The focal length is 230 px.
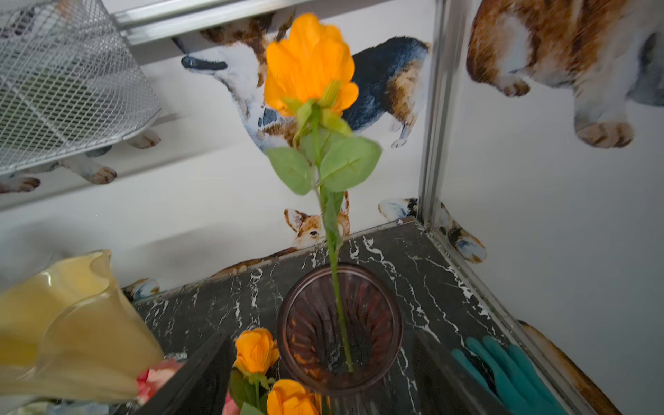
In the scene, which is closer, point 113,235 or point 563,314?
point 563,314

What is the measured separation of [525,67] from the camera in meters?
0.271

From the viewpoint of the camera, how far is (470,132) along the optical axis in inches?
14.87

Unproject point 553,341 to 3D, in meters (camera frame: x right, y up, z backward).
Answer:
(0.331, -0.175, -0.331)

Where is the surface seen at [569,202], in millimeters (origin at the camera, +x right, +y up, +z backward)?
(283, 8, -265)

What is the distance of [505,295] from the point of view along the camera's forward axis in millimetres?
397

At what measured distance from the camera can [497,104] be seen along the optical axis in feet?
1.046

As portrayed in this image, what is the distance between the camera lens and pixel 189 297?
1.625 ft

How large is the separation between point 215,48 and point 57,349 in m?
0.358

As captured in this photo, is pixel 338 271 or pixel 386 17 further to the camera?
pixel 386 17

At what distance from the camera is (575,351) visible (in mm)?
304

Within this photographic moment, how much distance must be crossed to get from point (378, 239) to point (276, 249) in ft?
0.776

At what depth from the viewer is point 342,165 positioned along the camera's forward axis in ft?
0.572

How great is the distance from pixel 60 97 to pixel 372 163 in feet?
1.066

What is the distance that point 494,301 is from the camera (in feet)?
1.353

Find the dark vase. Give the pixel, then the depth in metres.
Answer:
(339,324), 0.227 metres

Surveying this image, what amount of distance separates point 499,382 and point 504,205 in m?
0.371
